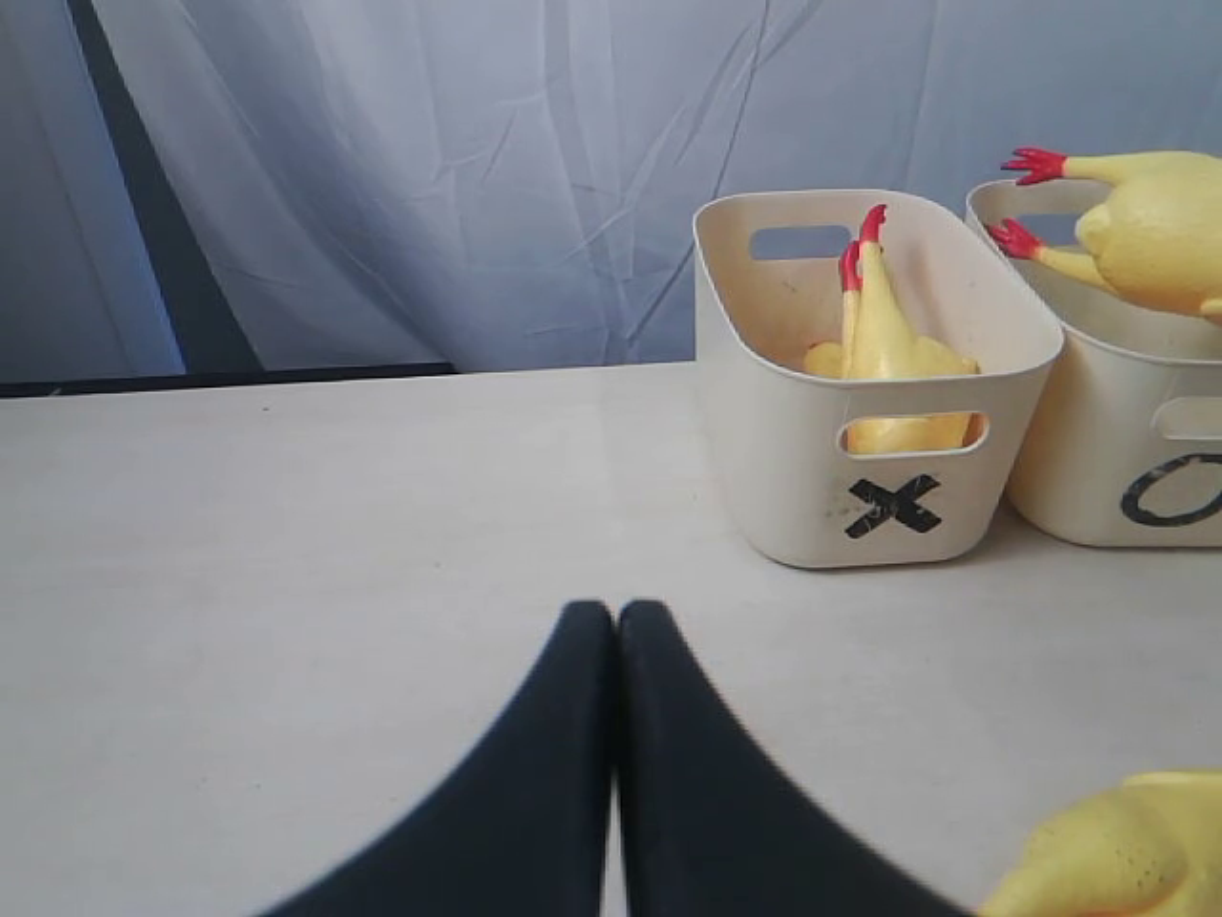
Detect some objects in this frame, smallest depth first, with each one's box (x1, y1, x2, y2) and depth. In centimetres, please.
- yellow rubber chicken: [980, 770, 1222, 917]; 33.3 cm
- beige plastic bin: [693, 189, 1064, 567]; 52.1 cm
- beige plastic bin: [966, 181, 1222, 546]; 52.4 cm
- yellow rubber chicken: [804, 204, 980, 455]; 57.4 cm

